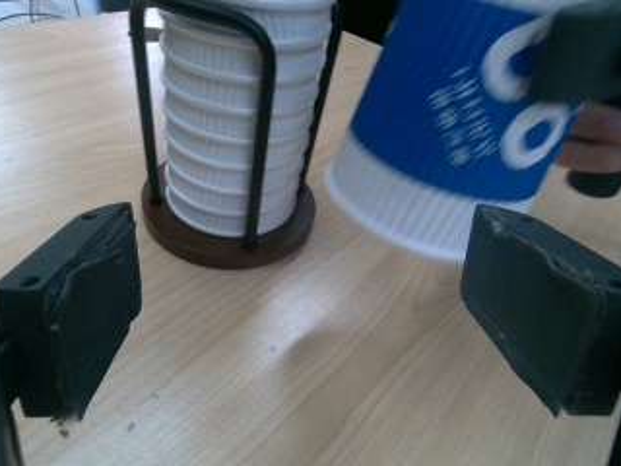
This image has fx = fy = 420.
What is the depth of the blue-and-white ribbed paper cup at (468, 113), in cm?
13.3
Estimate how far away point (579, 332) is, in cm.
7.0
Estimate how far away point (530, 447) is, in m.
0.18
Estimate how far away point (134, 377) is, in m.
0.18
